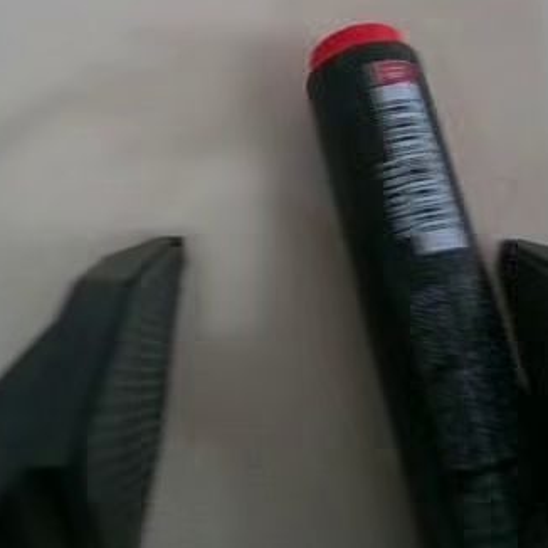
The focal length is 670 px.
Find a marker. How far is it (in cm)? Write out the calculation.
Location: (414, 258)
Edges: (370, 337), (497, 304)
Span in the image = √((497 − 370)² + (337 − 304)²) = 131 px
Physical span ≈ 1.7 cm
Depth = focal length × physical span / span in the image = 670 × 1.7 / 131 = 8.7 cm
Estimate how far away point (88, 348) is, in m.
0.068
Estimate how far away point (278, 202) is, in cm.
10.7
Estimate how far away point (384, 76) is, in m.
0.098
